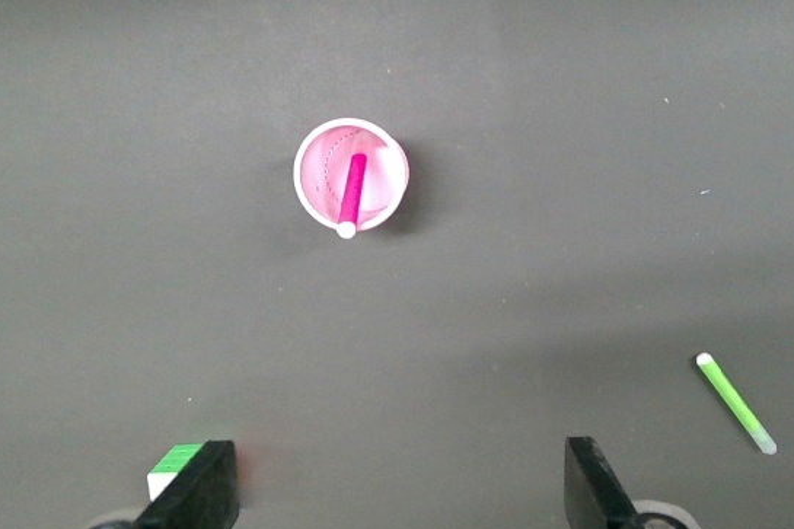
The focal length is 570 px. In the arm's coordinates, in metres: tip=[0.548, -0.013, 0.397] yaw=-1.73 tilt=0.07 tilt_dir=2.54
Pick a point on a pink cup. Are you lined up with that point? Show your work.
Pink cup: pixel (312, 175)
Where the gripper would land: (440, 264)
Gap right in the image ≈ -0.109 m
Gap up in the image ≈ 0.090 m
Image right, in the arm's axes = (cos(yaw), sin(yaw)) = (cos(-1.73), sin(-1.73)) = (-0.159, -0.987)
Image up, in the arm's axes = (-sin(yaw), cos(yaw)) = (0.987, -0.159)
Move = gap right · image right + gap up · image up = -0.109 · (-0.159, -0.987) + 0.090 · (0.987, -0.159) = (0.106, 0.093) m
New position = tip + move = (0.548, -0.013) + (0.106, 0.093) = (0.654, 0.080) m
Distance to move = √(0.106² + 0.093²) = 0.141 m
Lined up (within 0.02 m)? 0.141 ≥ 0.02, so no
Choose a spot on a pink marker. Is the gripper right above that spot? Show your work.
Pink marker: pixel (357, 162)
Where the gripper would land: (440, 264)
Gap right in the image ≈ -0.070 m
Gap up in the image ≈ 0.101 m
Image right, in the arm's axes = (cos(yaw), sin(yaw)) = (cos(-1.73), sin(-1.73)) = (-0.159, -0.987)
Image up, in the arm's axes = (-sin(yaw), cos(yaw)) = (0.987, -0.159)
Move = gap right · image right + gap up · image up = -0.070 · (-0.159, -0.987) + 0.101 · (0.987, -0.159) = (0.111, 0.053) m
New position = tip + move = (0.548, -0.013) + (0.111, 0.053) = (0.659, 0.040) m
Distance to move = √(0.111² + 0.053²) = 0.123 m
Lined up (within 0.02 m)? 0.123 ≥ 0.02, so no
